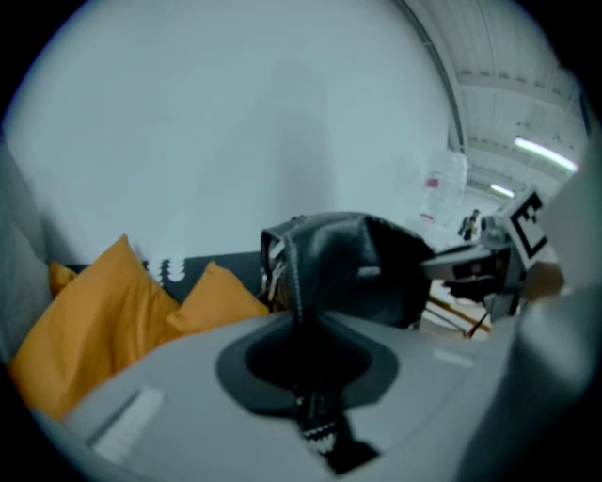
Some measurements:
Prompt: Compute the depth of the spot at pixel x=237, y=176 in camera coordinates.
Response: 33.4 centimetres

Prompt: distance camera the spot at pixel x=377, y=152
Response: 55.2 centimetres

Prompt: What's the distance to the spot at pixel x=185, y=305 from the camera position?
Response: 24.4 centimetres

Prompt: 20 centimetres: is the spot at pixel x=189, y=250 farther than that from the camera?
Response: Yep

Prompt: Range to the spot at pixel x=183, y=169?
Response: 25.8 centimetres

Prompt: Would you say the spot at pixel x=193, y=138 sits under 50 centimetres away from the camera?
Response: Yep

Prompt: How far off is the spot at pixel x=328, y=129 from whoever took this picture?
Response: 40.0 centimetres

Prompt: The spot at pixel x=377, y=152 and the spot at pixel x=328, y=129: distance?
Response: 30.8 centimetres

